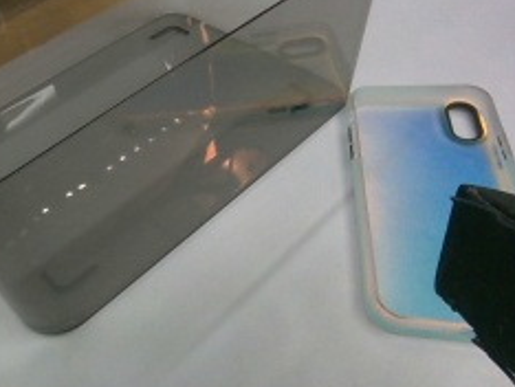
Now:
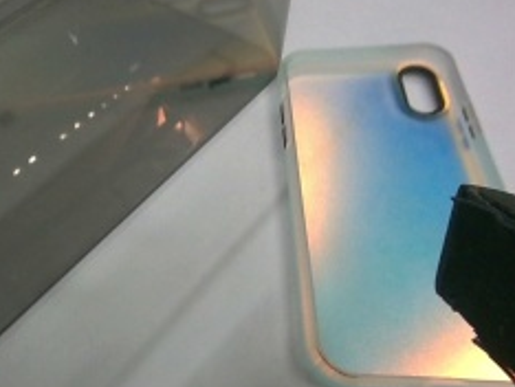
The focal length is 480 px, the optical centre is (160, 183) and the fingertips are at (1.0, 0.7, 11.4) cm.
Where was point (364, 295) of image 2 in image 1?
[413, 267]
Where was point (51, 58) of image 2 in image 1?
[155, 82]
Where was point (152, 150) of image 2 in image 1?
[243, 157]
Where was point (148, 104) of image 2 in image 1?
[240, 122]
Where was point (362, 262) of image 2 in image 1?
[411, 245]
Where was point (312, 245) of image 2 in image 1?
[373, 230]
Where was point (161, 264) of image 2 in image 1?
[252, 241]
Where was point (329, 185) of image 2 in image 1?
[386, 189]
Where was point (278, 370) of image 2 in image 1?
[346, 316]
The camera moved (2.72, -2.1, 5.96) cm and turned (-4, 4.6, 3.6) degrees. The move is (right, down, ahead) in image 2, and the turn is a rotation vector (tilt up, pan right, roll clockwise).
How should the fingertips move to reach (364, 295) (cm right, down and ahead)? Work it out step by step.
Same point in image 1: (413, 267)
Lens distortion: small
With the camera's turn undone = (413, 267) rotated by (4, -4.6, -3.6) degrees = (367, 216)
Disparity in y = 216 − 295 = -79 px
Pixels from centre = 216 − 183 = 33 px
Depth = (focal length × move down − pixels from centre × move ahead) ÷ disparity = (480 × (-2.1) − 33 × 5.96) ÷ (-79) = (-1008 − 196.68) ÷ (-79) = -1204.68 ÷ (-79) = 15.2 cm
Right of the camera = (x − centre x) × depth ÷ focal length = (364 − 160) × 15.2 ÷ 480 = 6.5 cm
Down from the camera = (y − centre y) × depth ÷ focal length = (295 − 183) × 15.2 ÷ 480 = 3.5 cm
From the fingertips = (right, down, depth) − fingertips = (6.5, 3.5, 15.2) − (1.0, 0.7, 11.4) = (5.5, 2.8, 3.8) cm
Between the fingers? no
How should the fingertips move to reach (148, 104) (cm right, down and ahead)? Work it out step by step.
Same point in image 1: (240, 122)
Lens distortion: small
With the camera's turn undone = (240, 122) rotated by (4, -4.6, -3.6) degrees = (197, 85)
Disparity in x = 197 − 148 = 49 px
Pixels from centre = 197 − 160 = 37 px
Depth = (focal length × move right − pixels from centre × move ahead) ÷ disparity = (480 × 2.72 − 37 × 5.96) ÷ 49 = (1305.6 − 220.52) ÷ 49 = 1085.08 ÷ 49 = 22.1 cm
Right of the camera = (x − centre x) × depth ÷ focal length = (148 − 160) × 22.1 ÷ 480 = -0.6 cm
Down from the camera = (y − centre y) × depth ÷ focal length = (104 − 183) × 22.1 ÷ 480 = -3.6 cm
From the fingertips = (right, down, depth) − fingertips = (-0.6, -3.6, 22.1) − (1.0, 0.7, 11.4) = (-1.6, -4.3, 10.7) cm
Between the fingers? no
